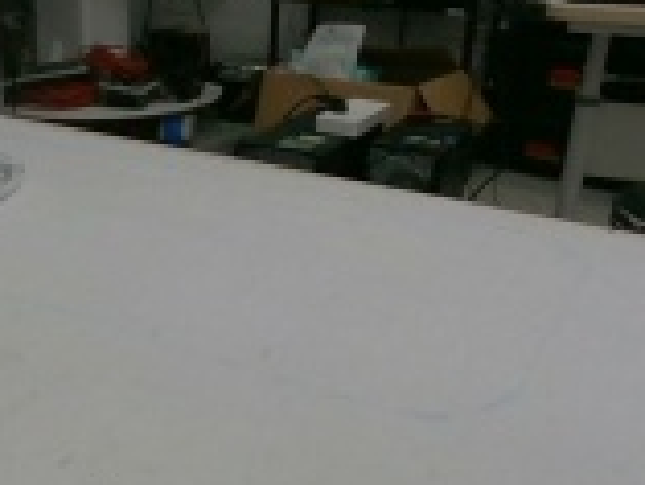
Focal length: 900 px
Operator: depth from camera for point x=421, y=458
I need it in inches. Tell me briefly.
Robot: Roughly 9.4 inches.
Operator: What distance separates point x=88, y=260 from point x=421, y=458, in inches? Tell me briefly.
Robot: Approximately 6.7 inches.
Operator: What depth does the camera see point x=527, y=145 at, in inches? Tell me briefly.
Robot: 117.4 inches, roughly.
